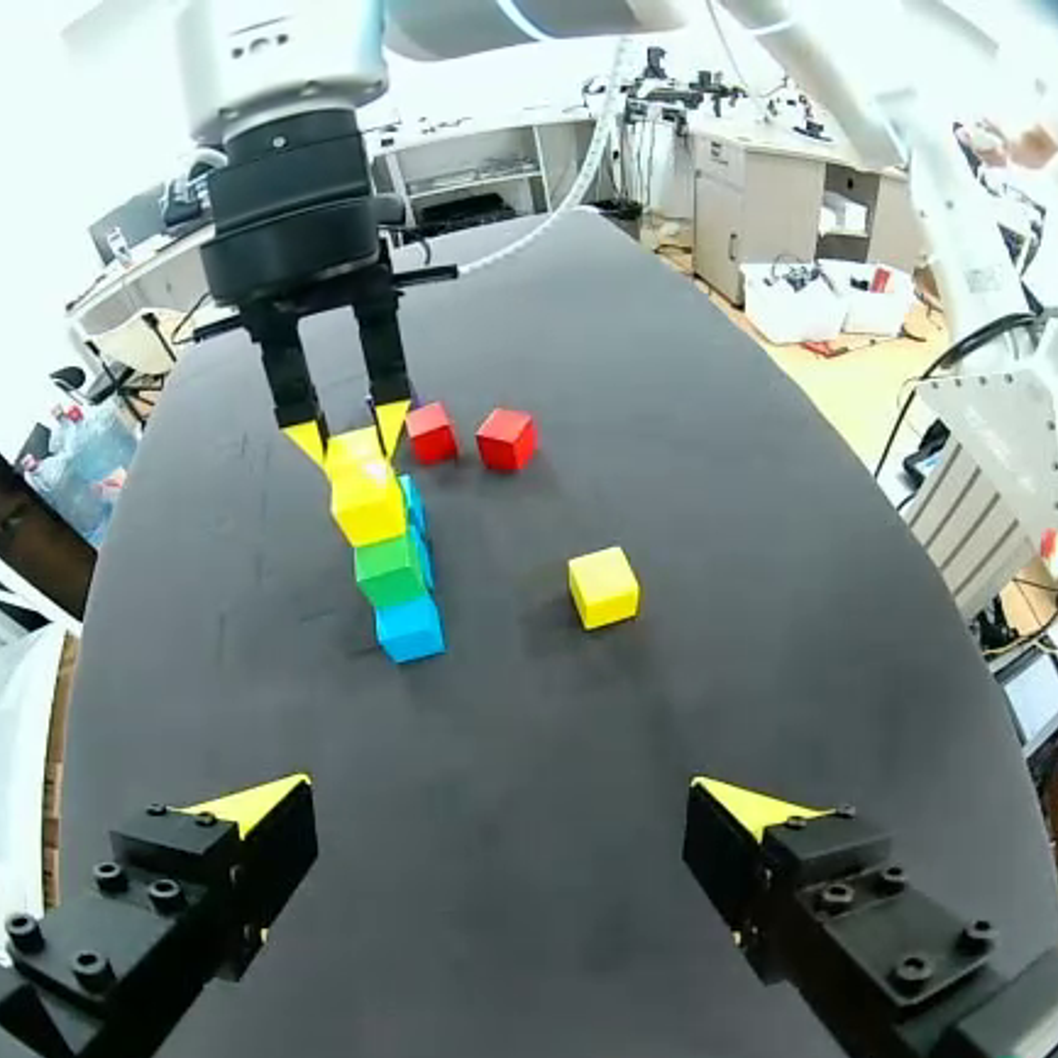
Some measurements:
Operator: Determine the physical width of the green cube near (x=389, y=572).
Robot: I'd say 3.5 cm.
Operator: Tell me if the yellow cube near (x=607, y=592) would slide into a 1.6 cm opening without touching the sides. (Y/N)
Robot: N.
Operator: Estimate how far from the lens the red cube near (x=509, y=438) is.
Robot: It's about 34.0 cm away.
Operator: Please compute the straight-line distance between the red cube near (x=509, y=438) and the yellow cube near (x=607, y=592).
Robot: It's about 13.7 cm.
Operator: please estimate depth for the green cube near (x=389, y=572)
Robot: That's 26.2 cm.
